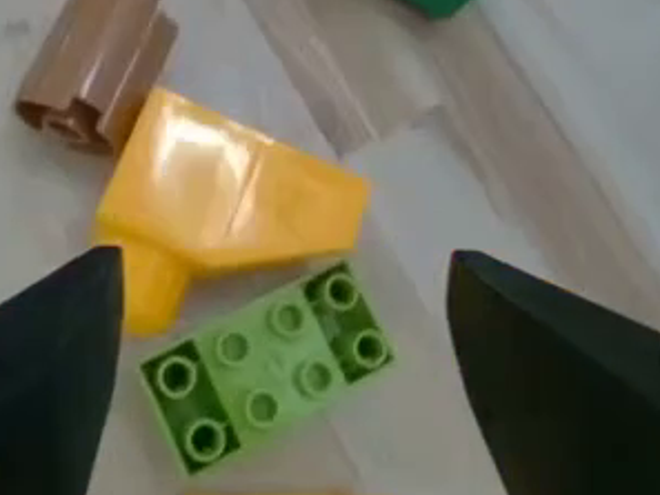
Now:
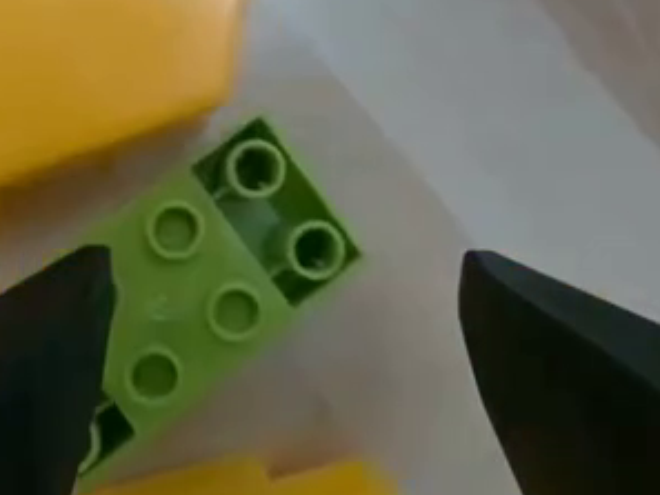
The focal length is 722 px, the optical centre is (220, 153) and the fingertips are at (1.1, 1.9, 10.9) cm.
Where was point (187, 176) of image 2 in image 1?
[299, 288]
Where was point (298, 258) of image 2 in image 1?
[359, 352]
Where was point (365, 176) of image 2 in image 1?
[402, 312]
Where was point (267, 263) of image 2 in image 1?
[336, 353]
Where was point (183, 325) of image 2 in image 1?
[284, 378]
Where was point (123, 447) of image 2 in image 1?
[232, 453]
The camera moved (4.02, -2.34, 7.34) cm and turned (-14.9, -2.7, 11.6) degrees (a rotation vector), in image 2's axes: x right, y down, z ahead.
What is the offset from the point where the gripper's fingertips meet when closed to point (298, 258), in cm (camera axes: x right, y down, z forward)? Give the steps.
In image 1: (359, 352)
Lens distortion: small
With the camera's turn undone = (359, 352) rotated by (14.9, 2.7, -11.6) degrees = (407, 127)
Shift in y = 127 - 258 = -131 px
Pixels from centre = 127 - 153 = -26 px
Depth = (focal length · move down - pixels from centre · move ahead) / shift = (722 · (-2.34) - (-26) · 7.34) / (-131) = (-1689.48 - (-190.84)) / (-131) = -1498.64 / (-131) = 11.4 cm
Right of the camera = (x - centre x) · depth / focal length = (298 - 220) · 11.4 / 722 = 1.2 cm
Down from the camera = (y - centre y) · depth / focal length = (258 - 153) · 11.4 / 722 = 1.7 cm
Offset = (right, down, depth) - fingertips = (1.2, 1.7, 11.4) - (1.1, 1.9, 10.9) = (0.1, -0.2, 0.5) cm
Would the fingertips close on that exact spot? maybe
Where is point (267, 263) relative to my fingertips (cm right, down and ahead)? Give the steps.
In image 1: (336, 353)
Lens distortion: small
With the camera's turn undone = (336, 353) rotated by (14.9, 2.7, -11.6) degrees = (385, 133)
Shift in y = 133 - 263 = -130 px
Pixels from centre = 133 - 153 = -20 px
Depth = (focal length · move down - pixels from centre · move ahead) / shift = (722 · (-2.34) - (-20) · 7.34) / (-130) = (-1689.48 - (-146.8)) / (-130) = -1542.68 / (-130) = 11.9 cm
Right of the camera = (x - centre x) · depth / focal length = (267 - 220) · 11.9 / 722 = 0.8 cm
Down from the camera = (y - centre y) · depth / focal length = (263 - 153) · 11.9 / 722 = 1.8 cm
Offset = (right, down, depth) - fingertips = (0.8, 1.8, 11.9) - (1.1, 1.9, 10.9) = (-0.3, -0.1, 1.0) cm
Would the fingertips close on that exact spot? maybe
